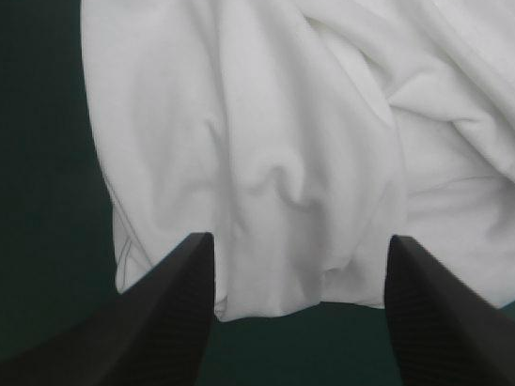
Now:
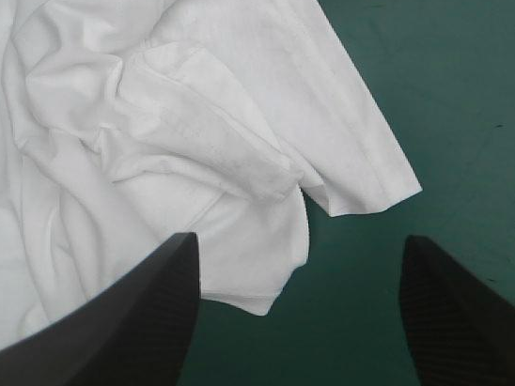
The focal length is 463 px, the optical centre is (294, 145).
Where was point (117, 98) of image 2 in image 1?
out of view
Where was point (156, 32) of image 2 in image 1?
out of view
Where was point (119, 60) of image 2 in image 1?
out of view
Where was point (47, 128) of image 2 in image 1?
out of view
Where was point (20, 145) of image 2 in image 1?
out of view
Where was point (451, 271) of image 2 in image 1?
on the gripper
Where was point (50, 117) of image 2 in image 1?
out of view
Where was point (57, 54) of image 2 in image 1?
out of view
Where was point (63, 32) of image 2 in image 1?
out of view
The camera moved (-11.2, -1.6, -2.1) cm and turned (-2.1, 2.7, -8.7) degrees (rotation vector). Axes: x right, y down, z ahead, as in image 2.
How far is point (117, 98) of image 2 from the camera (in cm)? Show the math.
In image 1: out of view, so can't triangulate
Depth by eye ≈ 26.4 cm
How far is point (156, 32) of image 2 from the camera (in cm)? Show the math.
In image 1: out of view, so can't triangulate
Depth by eye ≈ 27.6 cm
